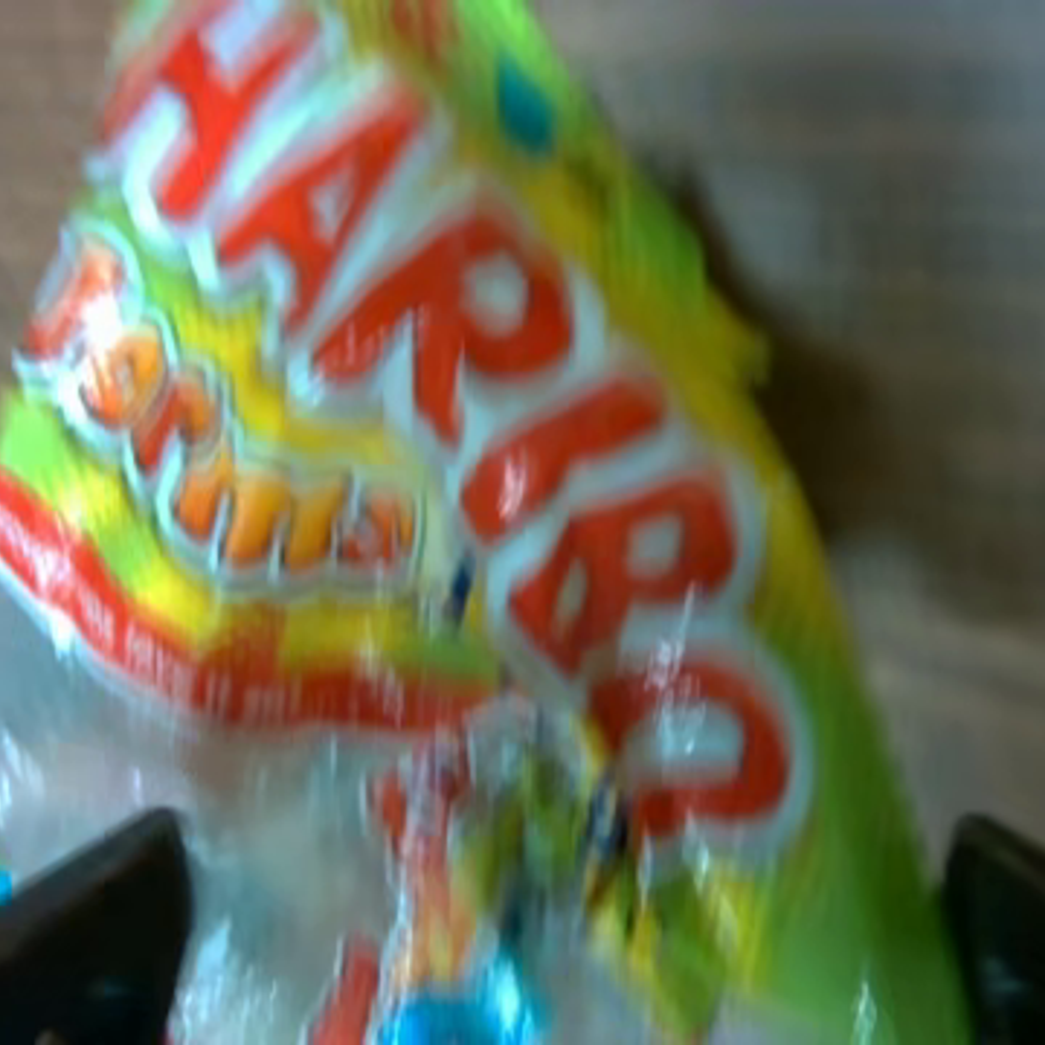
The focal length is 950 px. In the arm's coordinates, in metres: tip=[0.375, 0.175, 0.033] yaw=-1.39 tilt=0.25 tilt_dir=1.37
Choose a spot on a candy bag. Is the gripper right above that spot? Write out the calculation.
Candy bag: pixel (384, 605)
Going straight down, the gripper lands at: (558, 864)
Offset right in the image: about -0.014 m
Offset up in the image: about 0.031 m
Image right, in the arm's axes = (cos(yaw), sin(yaw)) = (cos(-1.39), sin(-1.39)) = (0.180, -0.984)
Image up, in the arm's axes = (-sin(yaw), cos(yaw)) = (0.984, 0.180)
Move = offset right * image right + offset up * image up = -0.014 * (0.180, -0.984) + 0.031 * (0.984, 0.180) = (0.028, 0.019) m
Goal = tip + move = (0.375, 0.175) + (0.028, 0.019) = (0.403, 0.194) m
Length of the move = sqrt(0.028^2 + 0.019^2) = 0.034 m
Lined up (within 0.02 m)? 0.034 >= 0.02, so no
